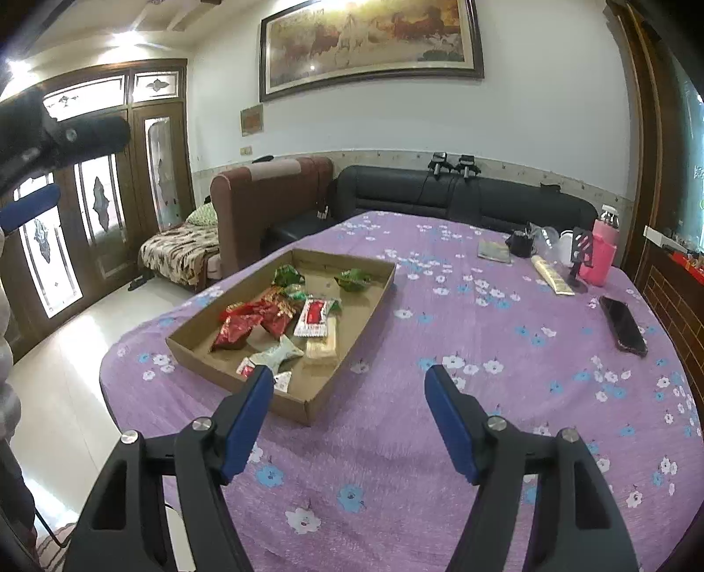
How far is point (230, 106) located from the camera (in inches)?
81.53

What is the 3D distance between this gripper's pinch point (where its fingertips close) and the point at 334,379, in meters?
0.119

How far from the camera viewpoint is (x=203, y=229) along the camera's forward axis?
7.212 feet

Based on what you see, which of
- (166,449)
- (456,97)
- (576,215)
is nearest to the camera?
(166,449)

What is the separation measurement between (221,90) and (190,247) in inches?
72.90

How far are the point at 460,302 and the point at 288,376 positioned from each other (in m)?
0.278

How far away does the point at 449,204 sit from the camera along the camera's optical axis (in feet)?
4.728

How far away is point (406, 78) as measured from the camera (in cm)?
136.4

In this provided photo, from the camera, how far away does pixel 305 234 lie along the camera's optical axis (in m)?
1.490

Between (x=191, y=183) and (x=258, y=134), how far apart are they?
130.4 cm

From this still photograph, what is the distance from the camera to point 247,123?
2.099 meters

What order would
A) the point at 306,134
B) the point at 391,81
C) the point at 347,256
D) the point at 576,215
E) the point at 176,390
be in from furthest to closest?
the point at 306,134, the point at 391,81, the point at 576,215, the point at 347,256, the point at 176,390

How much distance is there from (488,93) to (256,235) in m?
1.726

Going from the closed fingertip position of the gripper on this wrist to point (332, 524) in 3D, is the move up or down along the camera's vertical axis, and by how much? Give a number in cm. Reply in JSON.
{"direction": "down", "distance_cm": 12.2}

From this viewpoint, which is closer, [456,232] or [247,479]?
[247,479]

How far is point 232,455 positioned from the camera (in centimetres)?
6.5

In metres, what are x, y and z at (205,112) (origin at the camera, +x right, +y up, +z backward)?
(-1.669, 2.130, -2.239)

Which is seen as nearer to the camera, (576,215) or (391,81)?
(576,215)

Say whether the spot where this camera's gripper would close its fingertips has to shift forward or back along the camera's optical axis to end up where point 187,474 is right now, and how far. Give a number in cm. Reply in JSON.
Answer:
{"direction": "back", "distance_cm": 8.0}

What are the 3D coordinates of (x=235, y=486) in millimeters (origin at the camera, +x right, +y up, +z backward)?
(-89, -147, -158)

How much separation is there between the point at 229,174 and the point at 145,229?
6.664ft

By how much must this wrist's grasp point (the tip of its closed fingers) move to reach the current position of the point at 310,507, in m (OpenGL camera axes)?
(-0.030, -0.115, -0.022)

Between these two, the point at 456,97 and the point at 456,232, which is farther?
the point at 456,97

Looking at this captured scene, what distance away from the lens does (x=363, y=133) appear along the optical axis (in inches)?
67.45

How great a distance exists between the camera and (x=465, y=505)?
14.4cm

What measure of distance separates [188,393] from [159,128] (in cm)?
342.4

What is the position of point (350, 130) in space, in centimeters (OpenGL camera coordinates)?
(-0.2, 125.4, -174.6)
